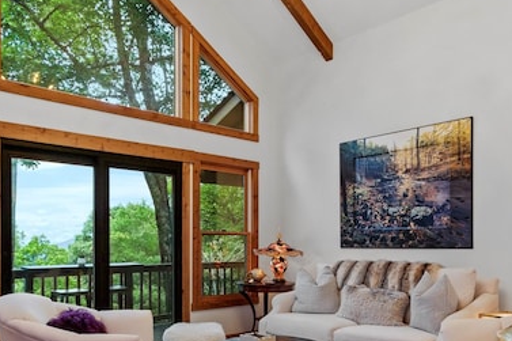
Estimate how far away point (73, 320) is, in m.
2.604
